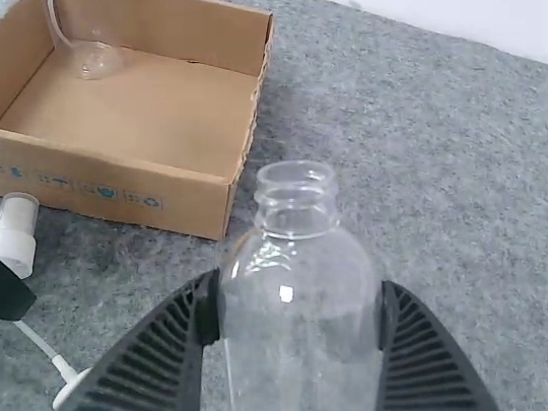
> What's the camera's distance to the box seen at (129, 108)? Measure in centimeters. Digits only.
37.0
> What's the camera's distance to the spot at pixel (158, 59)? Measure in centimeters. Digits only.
41.3
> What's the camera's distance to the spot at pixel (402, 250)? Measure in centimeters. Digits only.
34.2
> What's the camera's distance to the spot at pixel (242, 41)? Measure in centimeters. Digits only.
39.3
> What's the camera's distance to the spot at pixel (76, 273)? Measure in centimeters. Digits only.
29.0
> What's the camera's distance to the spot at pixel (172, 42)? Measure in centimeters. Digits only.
40.5
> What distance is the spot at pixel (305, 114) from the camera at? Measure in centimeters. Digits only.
40.9
